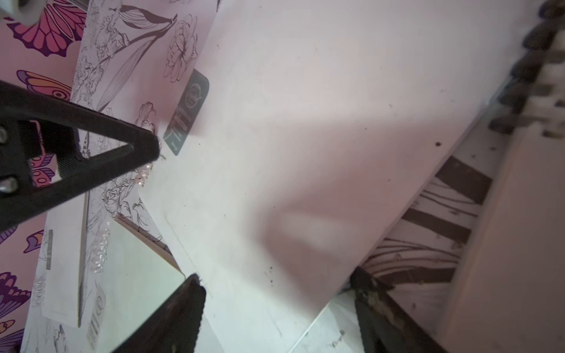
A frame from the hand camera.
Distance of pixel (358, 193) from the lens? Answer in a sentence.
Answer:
It's roughly 9.6cm from the lens.
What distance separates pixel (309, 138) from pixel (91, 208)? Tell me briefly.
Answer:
Somewhere around 33.2cm.
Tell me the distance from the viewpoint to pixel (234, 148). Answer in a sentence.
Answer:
It's roughly 13.2cm from the lens.
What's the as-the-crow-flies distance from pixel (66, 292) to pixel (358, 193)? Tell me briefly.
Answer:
Approximately 41.5cm.
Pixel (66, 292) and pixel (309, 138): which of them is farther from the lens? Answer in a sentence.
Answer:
Pixel (66, 292), it's more distant.
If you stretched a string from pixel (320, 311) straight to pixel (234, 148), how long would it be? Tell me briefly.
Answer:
Looks like 10.1cm.
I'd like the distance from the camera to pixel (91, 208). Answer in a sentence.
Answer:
That's 27.7cm.
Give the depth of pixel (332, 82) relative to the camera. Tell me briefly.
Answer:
10.3cm or so.
